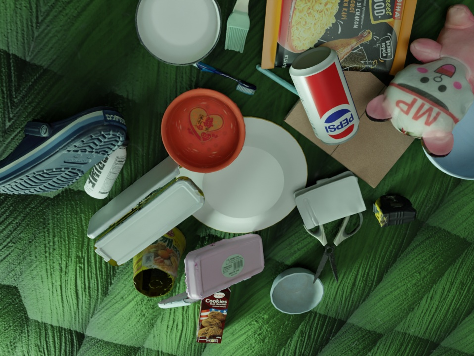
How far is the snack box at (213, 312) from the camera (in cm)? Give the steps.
Opposite edges: (217, 292), (208, 343)
Real size across the view ~ 10.4 cm
Size in the image = sqrt((217 - 208)**2 + (343 - 292)**2) = 52 px
Focal length ~ 450 px
Depth = focal length * real size / size in the image = 450 * 10.4 / 52 = 90.0 cm
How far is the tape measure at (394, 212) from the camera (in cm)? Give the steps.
Opposite edges: (372, 210), (416, 210)
Real size across the view ~ 7.8 cm
Size in the image = 416 - 372 = 44 px
Depth = focal length * real size / size in the image = 450 * 7.8 / 44 = 79.8 cm
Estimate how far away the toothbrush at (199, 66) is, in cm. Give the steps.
Opposite edges: (147, 49), (255, 91)
Real size across the view ~ 17.6 cm
Size in the image = sqrt((255 - 147)**2 + (91 - 49)**2) = 116 px
Depth = focal length * real size / size in the image = 450 * 17.6 / 116 = 68.3 cm
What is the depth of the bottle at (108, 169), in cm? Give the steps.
Opposite edges: (126, 139), (94, 198)
Real size across the view ~ 10.9 cm
Size in the image = sqrt((126 - 94)**2 + (198 - 139)**2) = 67 px
Depth = focal length * real size / size in the image = 450 * 10.9 / 67 = 73.2 cm
